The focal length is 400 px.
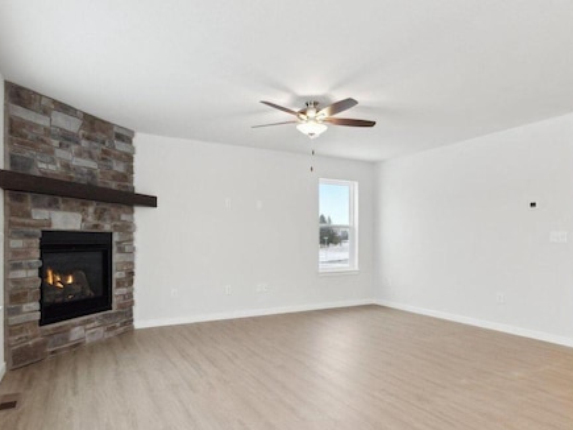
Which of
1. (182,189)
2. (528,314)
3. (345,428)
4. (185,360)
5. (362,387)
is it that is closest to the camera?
(345,428)

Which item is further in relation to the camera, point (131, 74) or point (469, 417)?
point (131, 74)

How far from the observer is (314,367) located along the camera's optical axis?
3.73 meters

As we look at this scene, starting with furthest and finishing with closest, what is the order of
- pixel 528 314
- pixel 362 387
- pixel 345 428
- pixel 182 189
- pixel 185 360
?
1. pixel 182 189
2. pixel 528 314
3. pixel 185 360
4. pixel 362 387
5. pixel 345 428

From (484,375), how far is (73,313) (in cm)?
429

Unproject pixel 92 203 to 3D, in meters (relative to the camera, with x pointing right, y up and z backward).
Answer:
(-2.24, 0.12, -4.77)

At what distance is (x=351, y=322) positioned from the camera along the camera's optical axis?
18.6ft

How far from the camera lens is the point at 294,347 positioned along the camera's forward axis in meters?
4.41

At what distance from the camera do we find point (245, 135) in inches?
218

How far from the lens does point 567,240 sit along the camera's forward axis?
4.37m

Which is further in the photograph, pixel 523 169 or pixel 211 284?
pixel 211 284

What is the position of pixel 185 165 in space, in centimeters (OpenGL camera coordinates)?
(-143, 69, -583)

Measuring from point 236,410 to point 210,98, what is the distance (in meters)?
2.92

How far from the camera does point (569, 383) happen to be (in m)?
3.15

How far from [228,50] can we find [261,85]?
0.66 meters

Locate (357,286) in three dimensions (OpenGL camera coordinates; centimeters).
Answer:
(130, -131, -712)

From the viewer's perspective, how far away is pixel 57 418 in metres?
2.72

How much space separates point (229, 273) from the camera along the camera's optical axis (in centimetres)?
603

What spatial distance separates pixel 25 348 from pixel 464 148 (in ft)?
19.0

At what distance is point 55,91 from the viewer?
4095 millimetres

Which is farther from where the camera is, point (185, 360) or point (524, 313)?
point (524, 313)

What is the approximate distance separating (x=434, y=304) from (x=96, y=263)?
4764mm

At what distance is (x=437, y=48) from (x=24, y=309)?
424 centimetres
